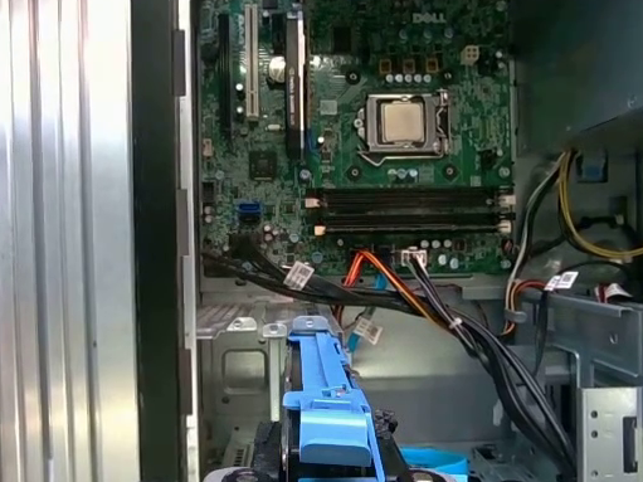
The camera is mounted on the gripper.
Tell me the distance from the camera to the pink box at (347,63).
This photo doesn't show any pink box.
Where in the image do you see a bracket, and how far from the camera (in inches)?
(326,424), 4.7 inches
